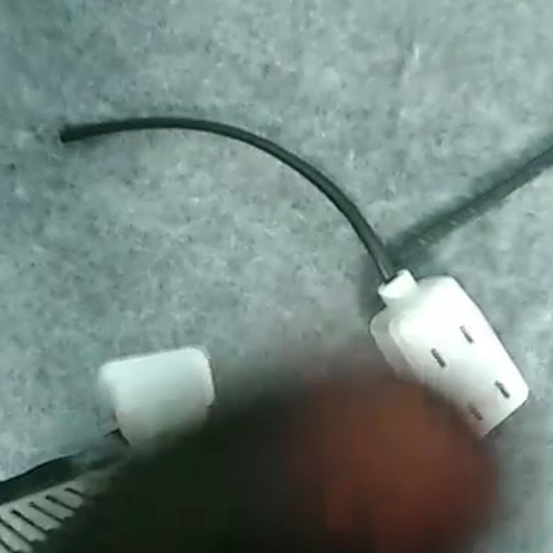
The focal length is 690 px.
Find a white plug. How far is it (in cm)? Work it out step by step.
Pixel: (431, 333)
Edge pixels: (391, 281), (501, 422)
Span in pixels = √((501 - 391)² + (422 - 281)²) = 179 px
Real span ≈ 5.5 cm
Distance = focal length × real span / span in pixels = 690 × 5.5 / 179 = 21.2 cm
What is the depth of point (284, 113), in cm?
21.7
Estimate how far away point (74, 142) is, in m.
0.22
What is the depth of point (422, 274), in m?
0.23
